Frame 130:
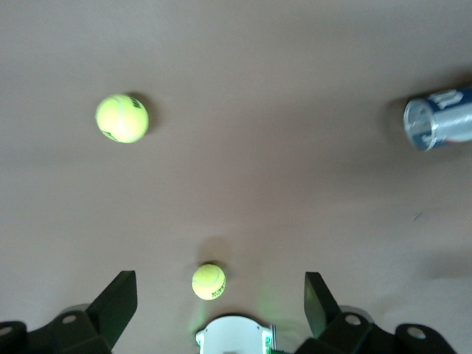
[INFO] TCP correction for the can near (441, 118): Right by 28.7 centimetres; up by 12.7 centimetres.
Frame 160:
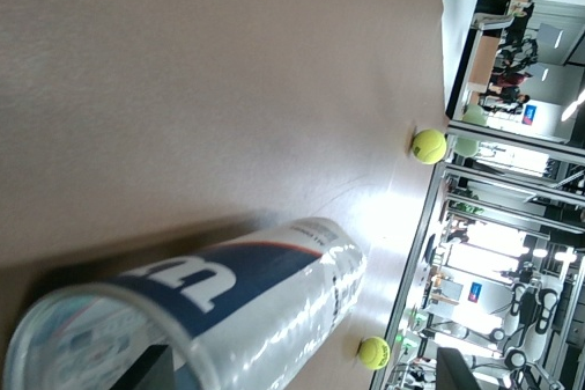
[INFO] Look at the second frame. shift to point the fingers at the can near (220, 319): Left by 2.9 centimetres; up by 2.2 centimetres.
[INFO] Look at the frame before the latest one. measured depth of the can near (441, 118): 38.6 centimetres.
